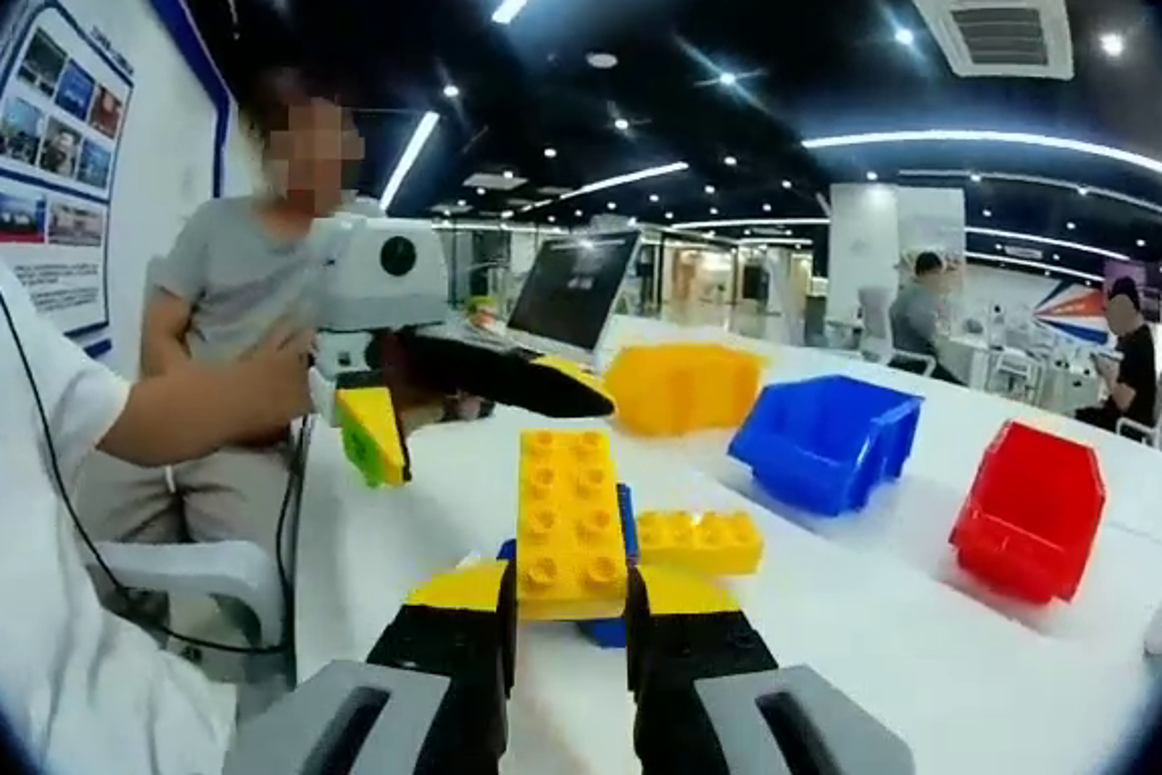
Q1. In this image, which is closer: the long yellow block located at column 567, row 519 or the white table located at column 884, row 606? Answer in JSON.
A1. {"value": "long yellow block"}

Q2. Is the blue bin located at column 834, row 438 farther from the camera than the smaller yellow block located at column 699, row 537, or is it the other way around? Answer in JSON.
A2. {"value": "blue bin"}

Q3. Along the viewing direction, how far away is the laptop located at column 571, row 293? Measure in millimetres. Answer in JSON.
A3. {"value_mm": 763}

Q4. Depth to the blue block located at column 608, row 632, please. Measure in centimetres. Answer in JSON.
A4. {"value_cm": 16.2}

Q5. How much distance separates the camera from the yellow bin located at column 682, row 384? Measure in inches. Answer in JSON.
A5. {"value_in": 16.7}

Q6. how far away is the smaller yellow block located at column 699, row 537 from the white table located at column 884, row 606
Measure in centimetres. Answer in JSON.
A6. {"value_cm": 12.9}

